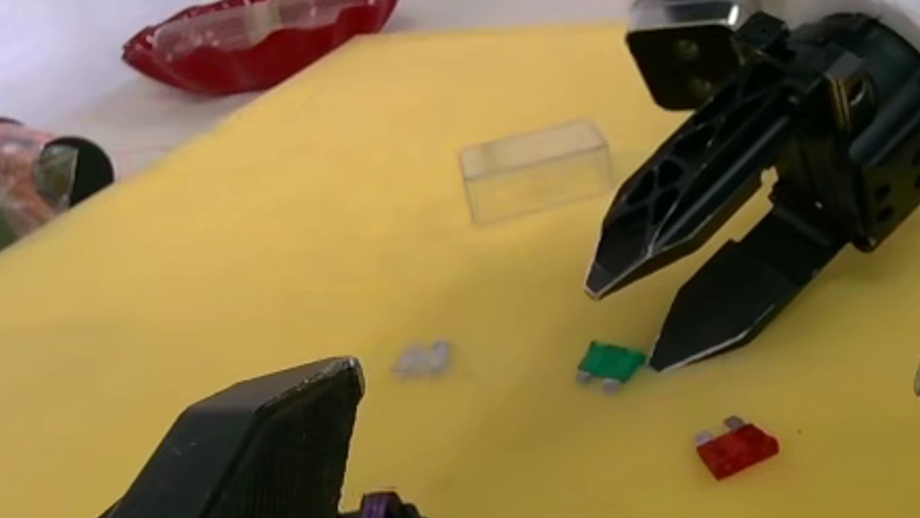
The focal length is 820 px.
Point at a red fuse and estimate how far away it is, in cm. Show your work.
Pixel: (733, 452)
Opposite edges: (704, 460), (762, 431)
Apparent span = √((762 - 704)² + (460 - 431)²) = 65 px
Actual span ≈ 1.7 cm
Depth = focal length × actual span / apparent span = 820 × 1.7 / 65 = 21.4 cm
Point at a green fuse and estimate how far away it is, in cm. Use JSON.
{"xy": [608, 362], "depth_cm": 25.1}
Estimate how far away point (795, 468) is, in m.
0.203
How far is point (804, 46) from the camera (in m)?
0.222
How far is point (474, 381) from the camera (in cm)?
25.8
